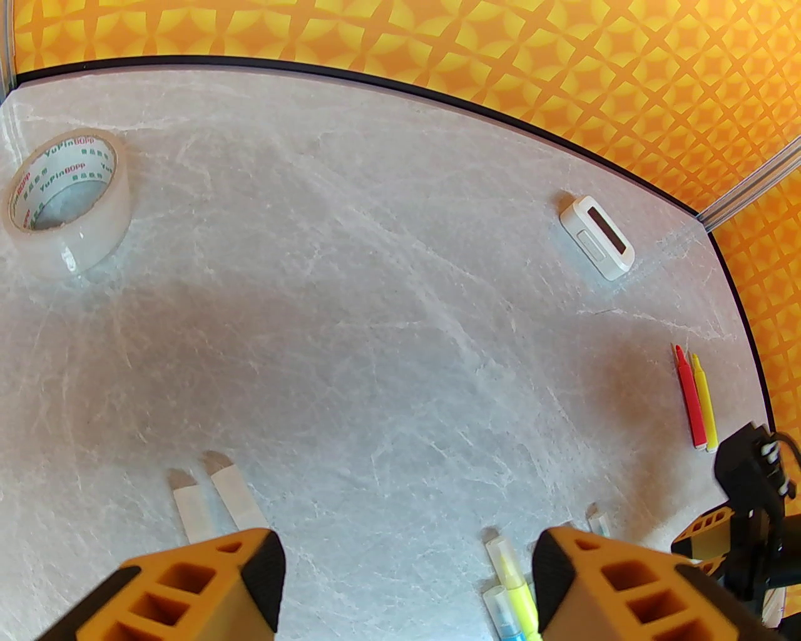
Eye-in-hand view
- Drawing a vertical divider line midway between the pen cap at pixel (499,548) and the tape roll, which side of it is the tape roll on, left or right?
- Left.
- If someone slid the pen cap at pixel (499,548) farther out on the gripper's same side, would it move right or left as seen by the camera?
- Right.
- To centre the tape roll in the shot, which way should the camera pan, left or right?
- Left.
